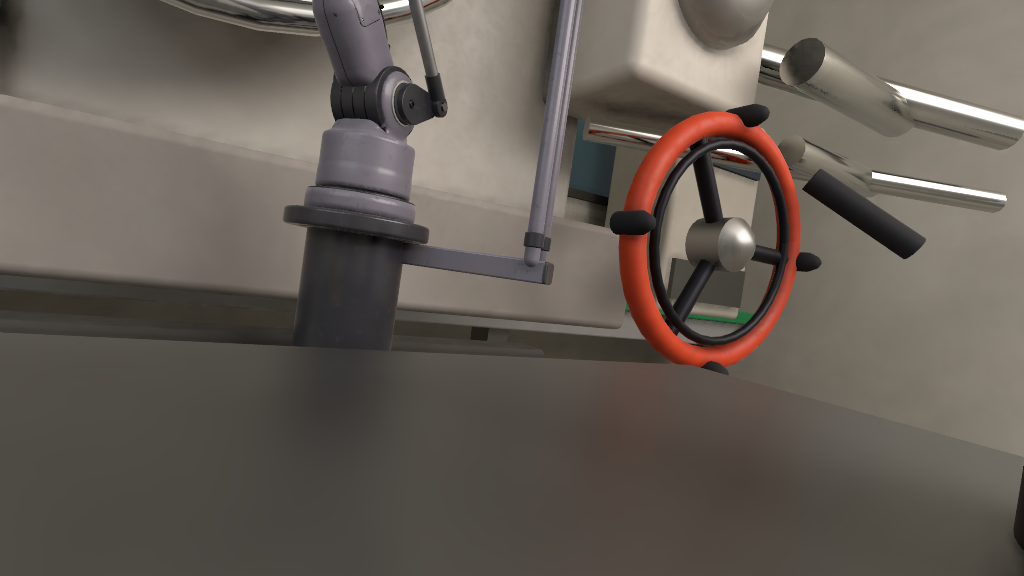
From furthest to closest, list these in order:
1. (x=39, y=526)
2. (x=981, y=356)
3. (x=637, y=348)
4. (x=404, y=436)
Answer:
(x=637, y=348)
(x=981, y=356)
(x=404, y=436)
(x=39, y=526)

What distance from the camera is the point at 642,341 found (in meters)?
3.526

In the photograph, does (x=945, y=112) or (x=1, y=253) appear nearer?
(x=1, y=253)

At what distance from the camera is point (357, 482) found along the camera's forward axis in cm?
23.2

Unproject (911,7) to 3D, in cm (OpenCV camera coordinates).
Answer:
(211.6, -148.6, 280.1)

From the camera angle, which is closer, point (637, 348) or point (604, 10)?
point (604, 10)

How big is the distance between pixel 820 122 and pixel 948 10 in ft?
2.403

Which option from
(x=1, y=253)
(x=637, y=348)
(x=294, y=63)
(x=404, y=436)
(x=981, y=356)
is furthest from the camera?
(x=637, y=348)

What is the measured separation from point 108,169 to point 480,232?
60.1 cm

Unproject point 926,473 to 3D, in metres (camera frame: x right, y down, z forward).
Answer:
(0.298, 0.134, 0.381)

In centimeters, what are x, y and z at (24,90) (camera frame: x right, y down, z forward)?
(-76.0, -30.8, 82.5)

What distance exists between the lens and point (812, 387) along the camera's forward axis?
302.4cm

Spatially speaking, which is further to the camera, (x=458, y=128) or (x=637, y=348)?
(x=637, y=348)

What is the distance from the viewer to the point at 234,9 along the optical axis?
2.437 ft

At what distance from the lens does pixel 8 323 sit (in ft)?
1.929

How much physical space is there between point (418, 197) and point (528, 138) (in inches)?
16.64

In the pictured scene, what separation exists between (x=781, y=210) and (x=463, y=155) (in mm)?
715

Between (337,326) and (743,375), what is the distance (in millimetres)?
3318

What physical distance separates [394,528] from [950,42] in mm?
3553

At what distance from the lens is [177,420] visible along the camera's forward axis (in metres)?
0.275

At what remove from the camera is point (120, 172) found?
760 mm

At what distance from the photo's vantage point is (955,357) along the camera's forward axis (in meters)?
2.482

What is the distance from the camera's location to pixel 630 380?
23.41 inches
